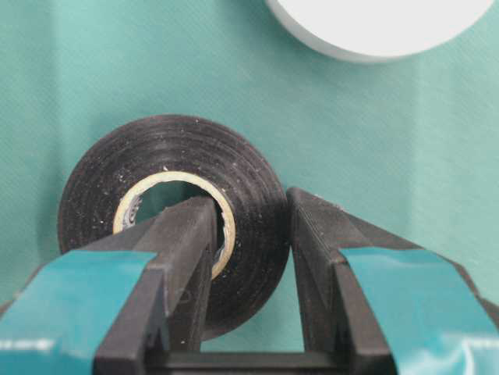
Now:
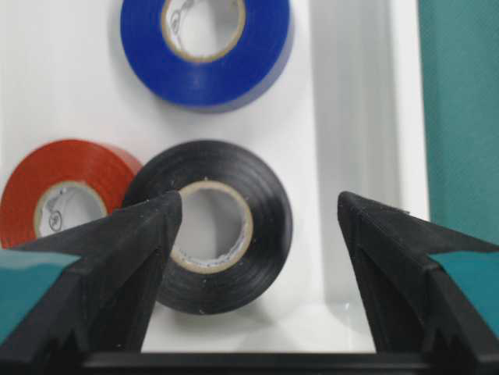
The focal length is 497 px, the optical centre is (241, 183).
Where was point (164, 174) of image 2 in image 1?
moved
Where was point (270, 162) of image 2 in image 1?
out of view
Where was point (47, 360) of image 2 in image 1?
on the gripper
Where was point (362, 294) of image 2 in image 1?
on the gripper
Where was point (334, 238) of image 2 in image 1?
out of view
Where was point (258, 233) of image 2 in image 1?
moved
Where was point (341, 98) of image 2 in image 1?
out of view
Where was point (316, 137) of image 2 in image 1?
out of view
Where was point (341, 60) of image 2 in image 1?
out of view
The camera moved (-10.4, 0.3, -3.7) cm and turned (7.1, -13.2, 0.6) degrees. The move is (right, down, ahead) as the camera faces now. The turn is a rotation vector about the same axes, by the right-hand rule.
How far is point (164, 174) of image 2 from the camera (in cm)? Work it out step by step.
In image 1: it moved, so can't triangulate
Estimated depth ≈ 19.8 cm
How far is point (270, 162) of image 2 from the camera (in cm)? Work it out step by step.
In image 1: out of view, so can't triangulate
Estimated depth ≈ 22.2 cm
